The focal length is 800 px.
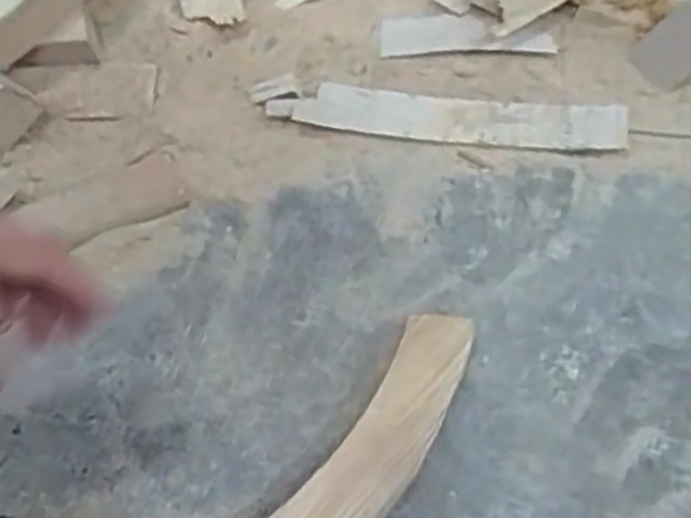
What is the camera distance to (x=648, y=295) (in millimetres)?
590

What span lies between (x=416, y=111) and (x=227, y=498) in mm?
330

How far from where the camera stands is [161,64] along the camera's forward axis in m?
0.666

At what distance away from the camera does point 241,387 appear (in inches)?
21.82

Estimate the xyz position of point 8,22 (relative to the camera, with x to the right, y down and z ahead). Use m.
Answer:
(-0.267, -0.187, 0.630)

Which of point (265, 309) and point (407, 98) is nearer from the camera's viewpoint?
point (265, 309)

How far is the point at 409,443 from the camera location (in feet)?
1.641

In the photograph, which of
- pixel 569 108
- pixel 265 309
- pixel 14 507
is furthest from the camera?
pixel 569 108

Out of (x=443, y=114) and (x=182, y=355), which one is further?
(x=443, y=114)

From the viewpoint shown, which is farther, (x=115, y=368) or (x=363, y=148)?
(x=363, y=148)

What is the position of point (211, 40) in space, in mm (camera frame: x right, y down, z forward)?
(-115, -188, 688)

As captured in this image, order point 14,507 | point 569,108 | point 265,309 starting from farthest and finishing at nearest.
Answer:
point 569,108 > point 265,309 > point 14,507

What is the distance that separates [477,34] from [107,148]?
31.4cm

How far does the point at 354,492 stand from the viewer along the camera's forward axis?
489 mm

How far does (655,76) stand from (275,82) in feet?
1.001

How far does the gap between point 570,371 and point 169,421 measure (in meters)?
0.280

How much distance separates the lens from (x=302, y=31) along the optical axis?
27.48 inches

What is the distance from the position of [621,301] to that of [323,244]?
22.2 cm

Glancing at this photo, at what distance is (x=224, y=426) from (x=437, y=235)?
212 mm

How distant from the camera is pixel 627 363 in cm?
56.3

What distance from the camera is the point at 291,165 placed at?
0.628 m

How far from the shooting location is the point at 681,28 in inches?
25.61

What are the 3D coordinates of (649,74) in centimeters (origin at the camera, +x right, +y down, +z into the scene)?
(24.4, -14.8, 65.3)
